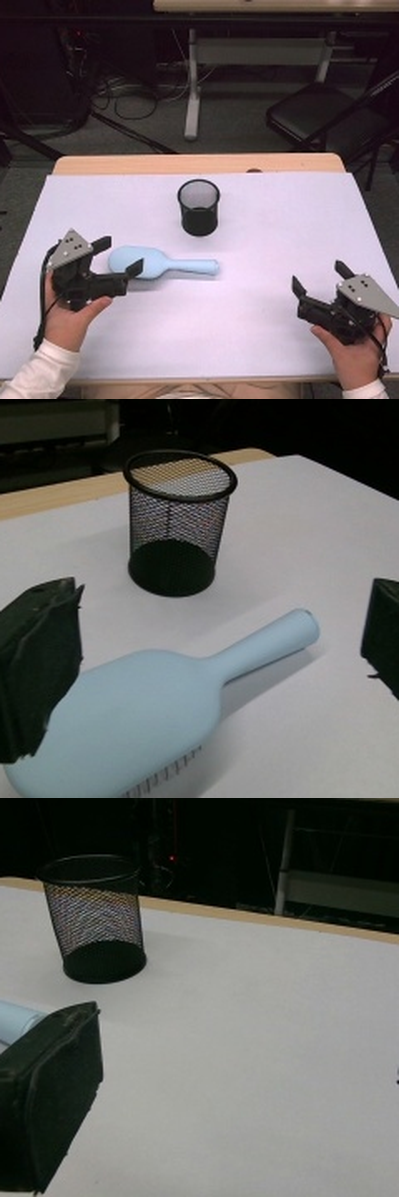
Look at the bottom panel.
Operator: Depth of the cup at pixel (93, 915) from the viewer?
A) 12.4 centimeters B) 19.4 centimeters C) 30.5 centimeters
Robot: C
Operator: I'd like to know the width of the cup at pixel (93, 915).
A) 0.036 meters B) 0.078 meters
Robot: B
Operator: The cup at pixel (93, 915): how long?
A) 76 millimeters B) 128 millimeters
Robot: B
